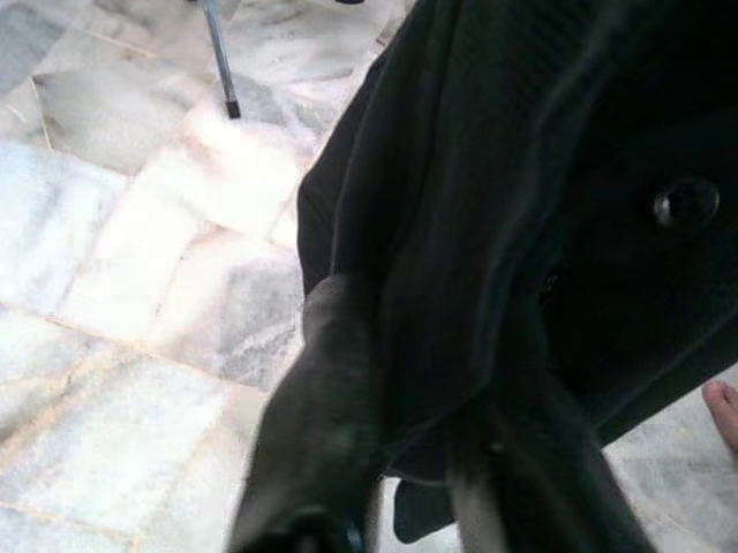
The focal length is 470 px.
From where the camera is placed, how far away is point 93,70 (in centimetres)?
89.8

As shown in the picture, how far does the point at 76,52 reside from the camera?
914 millimetres

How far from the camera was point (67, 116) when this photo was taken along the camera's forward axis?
84.2cm

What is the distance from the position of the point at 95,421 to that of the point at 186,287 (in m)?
0.219

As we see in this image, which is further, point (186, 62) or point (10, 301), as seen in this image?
point (186, 62)

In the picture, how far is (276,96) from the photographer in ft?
3.050

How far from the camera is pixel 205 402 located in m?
0.649

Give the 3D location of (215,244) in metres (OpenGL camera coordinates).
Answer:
(-0.263, 0.055, -0.764)

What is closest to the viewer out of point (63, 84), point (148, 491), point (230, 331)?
point (148, 491)

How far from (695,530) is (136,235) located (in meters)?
0.961

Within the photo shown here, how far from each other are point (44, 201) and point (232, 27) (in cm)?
54.0

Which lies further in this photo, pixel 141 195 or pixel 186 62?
pixel 186 62

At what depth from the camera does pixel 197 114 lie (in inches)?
34.71

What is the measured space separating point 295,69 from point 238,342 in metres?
0.600

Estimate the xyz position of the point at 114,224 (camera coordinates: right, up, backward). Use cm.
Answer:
(-42.5, 8.9, -75.7)

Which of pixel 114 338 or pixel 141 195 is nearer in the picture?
pixel 114 338

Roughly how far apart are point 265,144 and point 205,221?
195 mm

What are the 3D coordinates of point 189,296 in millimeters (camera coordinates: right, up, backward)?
(-286, -27, -717)

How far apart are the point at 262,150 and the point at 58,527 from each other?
0.638 meters

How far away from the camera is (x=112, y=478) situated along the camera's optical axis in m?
0.592

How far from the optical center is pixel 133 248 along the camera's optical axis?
74.2cm

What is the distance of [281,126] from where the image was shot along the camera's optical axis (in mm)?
896

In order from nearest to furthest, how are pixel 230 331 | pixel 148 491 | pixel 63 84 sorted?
pixel 148 491 → pixel 230 331 → pixel 63 84
